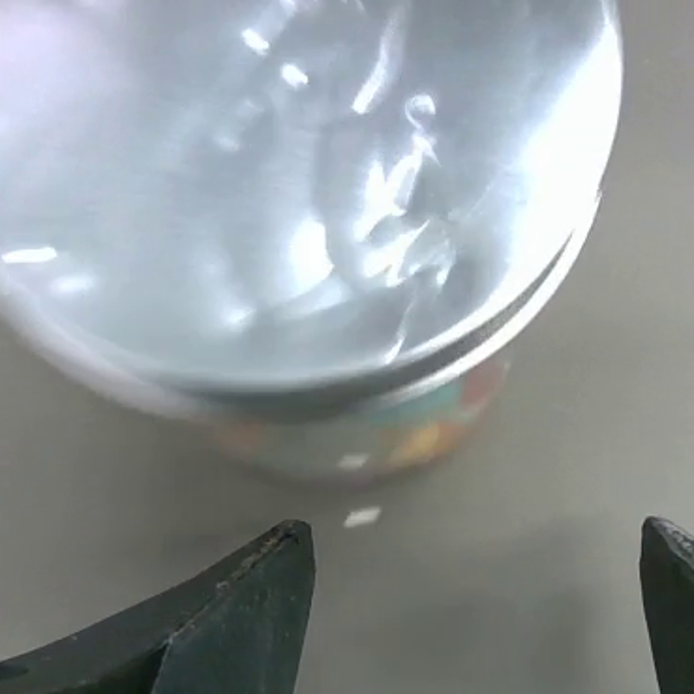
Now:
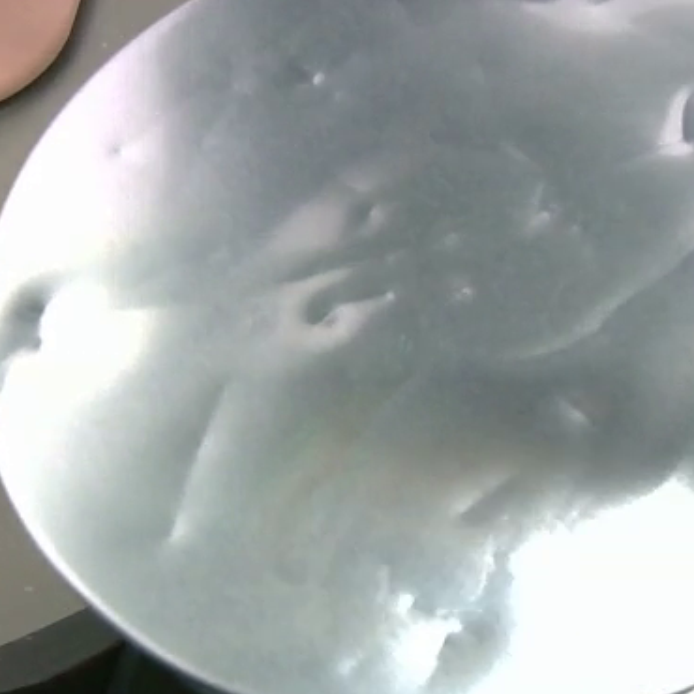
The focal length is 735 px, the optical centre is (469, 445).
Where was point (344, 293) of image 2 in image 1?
out of view
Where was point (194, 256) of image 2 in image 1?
out of view
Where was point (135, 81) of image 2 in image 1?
out of view
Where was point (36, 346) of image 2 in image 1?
out of view
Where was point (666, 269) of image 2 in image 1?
out of view
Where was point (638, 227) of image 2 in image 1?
out of view
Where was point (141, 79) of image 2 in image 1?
out of view
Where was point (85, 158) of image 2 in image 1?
out of view
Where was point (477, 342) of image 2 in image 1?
out of view
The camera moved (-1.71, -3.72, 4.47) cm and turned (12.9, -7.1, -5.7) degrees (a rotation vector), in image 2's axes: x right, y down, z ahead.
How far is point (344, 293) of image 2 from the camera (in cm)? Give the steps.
Match in image 1: out of view, so can't triangulate
Depth by eye ≈ 6.5 cm
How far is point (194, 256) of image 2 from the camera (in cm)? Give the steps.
Match in image 1: out of view, so can't triangulate
Depth by eye ≈ 6.6 cm
